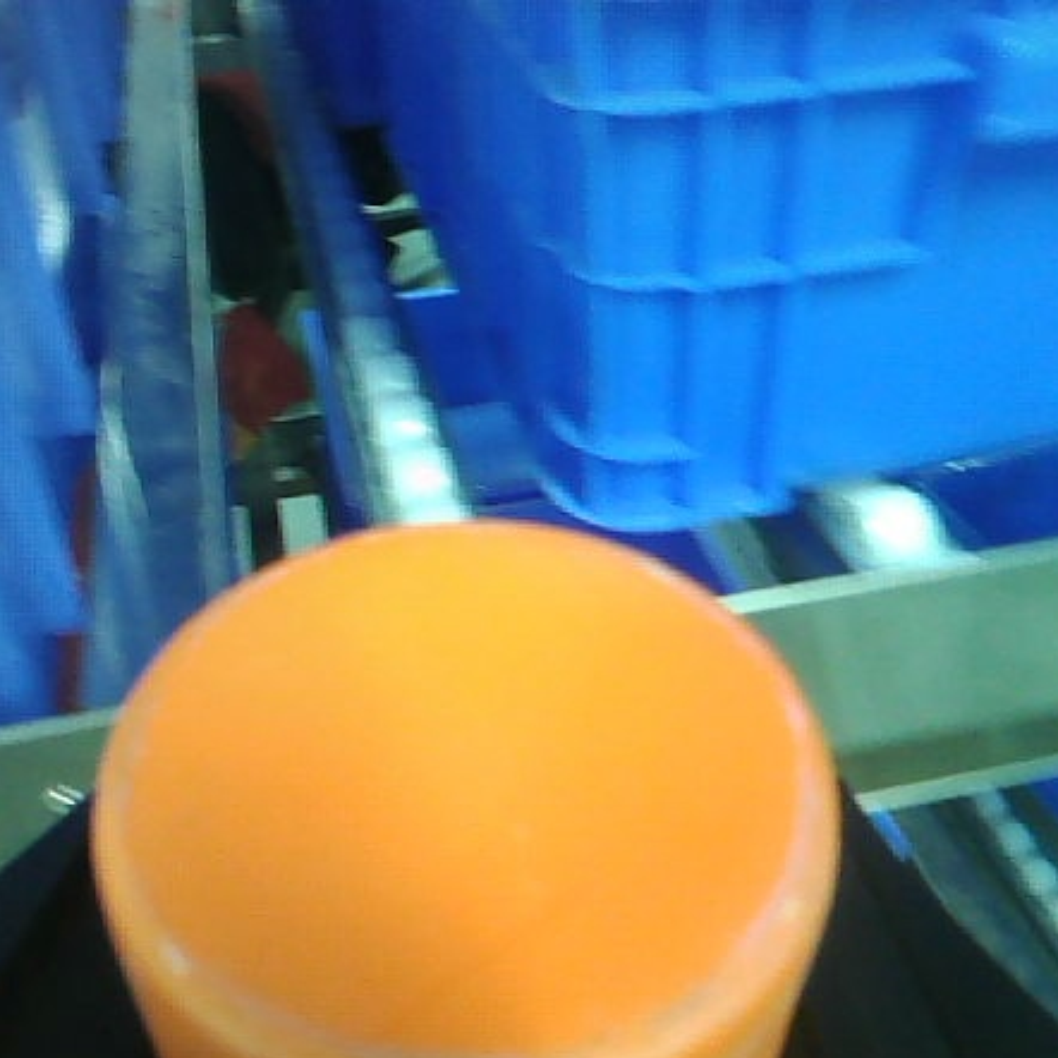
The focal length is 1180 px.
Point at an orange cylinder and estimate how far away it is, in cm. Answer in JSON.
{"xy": [467, 793], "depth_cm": 7.6}
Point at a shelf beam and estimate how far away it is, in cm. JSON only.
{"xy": [1006, 623], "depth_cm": 33.6}
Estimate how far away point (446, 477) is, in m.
0.38
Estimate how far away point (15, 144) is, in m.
0.31
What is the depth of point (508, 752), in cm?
7.8
